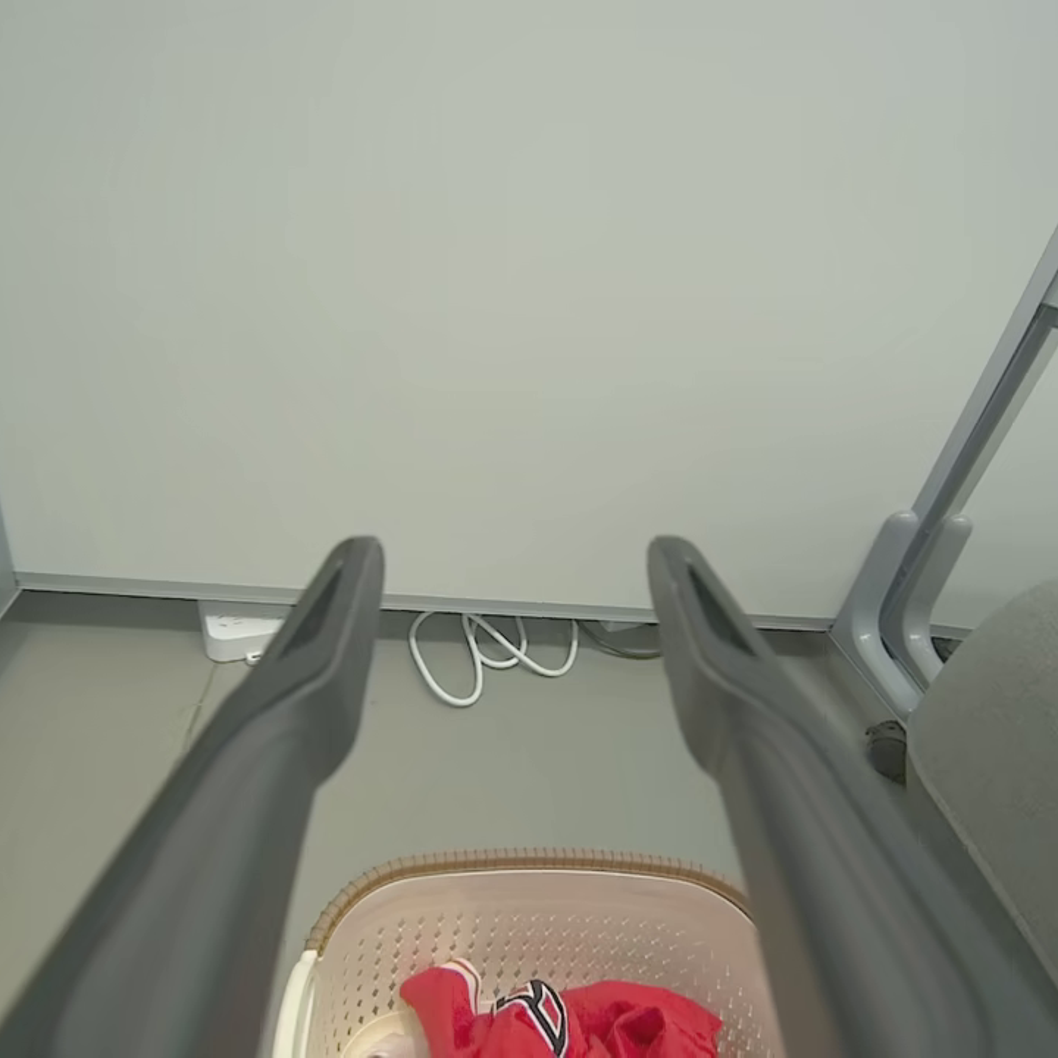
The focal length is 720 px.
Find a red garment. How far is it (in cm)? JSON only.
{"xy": [617, 1019], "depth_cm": 43.0}
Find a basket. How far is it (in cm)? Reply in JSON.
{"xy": [559, 916], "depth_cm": 47.4}
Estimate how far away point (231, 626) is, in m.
0.75
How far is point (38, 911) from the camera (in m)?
0.51
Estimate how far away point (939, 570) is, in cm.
86.9
